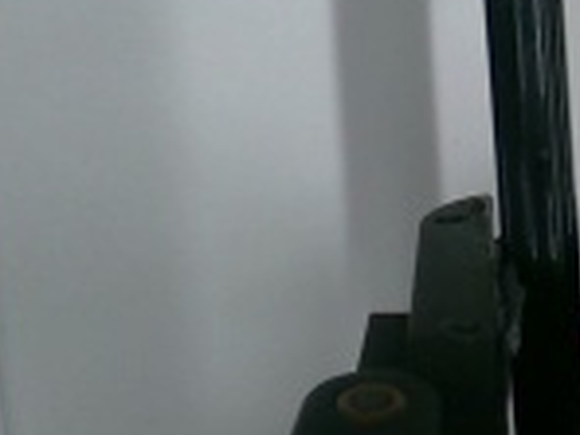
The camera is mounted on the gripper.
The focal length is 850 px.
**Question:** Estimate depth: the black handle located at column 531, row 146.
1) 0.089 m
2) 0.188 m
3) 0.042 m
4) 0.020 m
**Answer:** 1) 0.089 m

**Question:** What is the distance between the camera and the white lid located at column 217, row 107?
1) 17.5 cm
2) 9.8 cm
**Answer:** 1) 17.5 cm

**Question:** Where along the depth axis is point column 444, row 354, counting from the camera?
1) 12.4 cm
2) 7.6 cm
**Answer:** 2) 7.6 cm

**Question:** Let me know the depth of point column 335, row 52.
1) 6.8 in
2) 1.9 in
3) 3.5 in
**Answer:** 1) 6.8 in

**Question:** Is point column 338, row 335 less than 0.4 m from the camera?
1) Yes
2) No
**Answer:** 1) Yes

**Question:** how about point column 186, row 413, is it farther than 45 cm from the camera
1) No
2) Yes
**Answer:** 1) No

